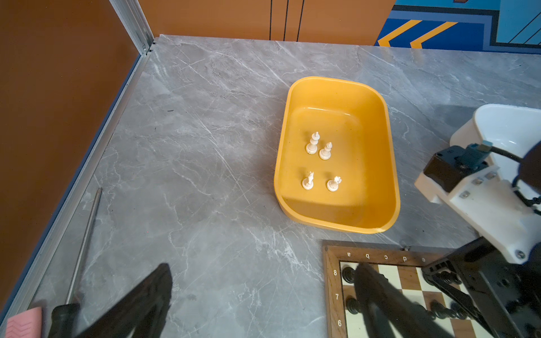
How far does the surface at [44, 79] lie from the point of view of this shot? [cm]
30.9 cm

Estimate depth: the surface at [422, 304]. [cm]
23.9 cm

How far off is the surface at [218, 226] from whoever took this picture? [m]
0.292 m

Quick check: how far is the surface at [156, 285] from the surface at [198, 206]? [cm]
23.2 cm

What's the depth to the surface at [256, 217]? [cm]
29.9 cm

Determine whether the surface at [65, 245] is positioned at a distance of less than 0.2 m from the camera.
No

